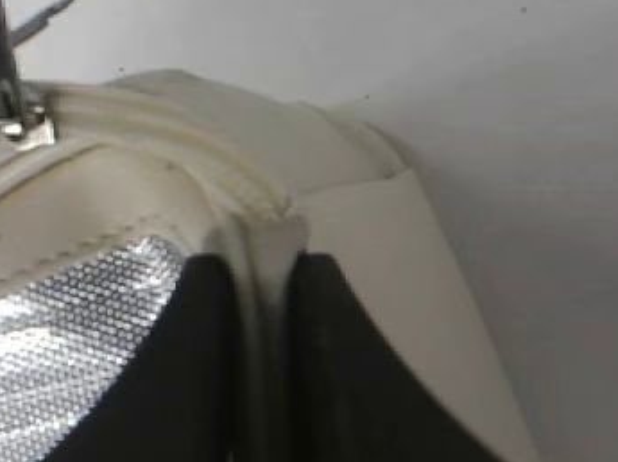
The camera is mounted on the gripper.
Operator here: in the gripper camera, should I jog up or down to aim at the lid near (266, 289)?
up
